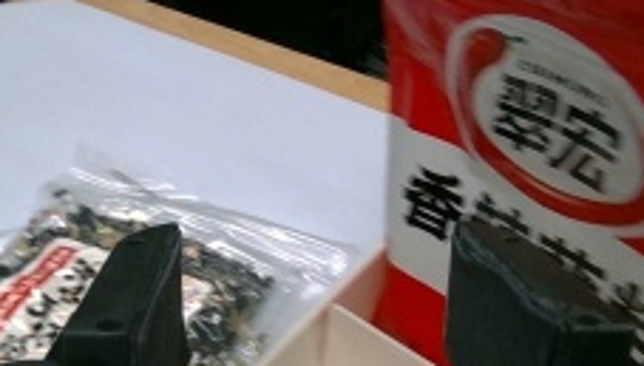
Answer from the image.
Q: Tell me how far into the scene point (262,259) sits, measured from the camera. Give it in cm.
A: Around 33.6 cm.
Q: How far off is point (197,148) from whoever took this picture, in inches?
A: Around 17.3 in.
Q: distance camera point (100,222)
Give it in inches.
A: Around 13.8 in.
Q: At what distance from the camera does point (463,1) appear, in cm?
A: Around 19.3 cm.
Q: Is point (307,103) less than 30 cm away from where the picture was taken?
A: Nope.
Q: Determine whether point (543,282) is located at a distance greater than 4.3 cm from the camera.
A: Yep.
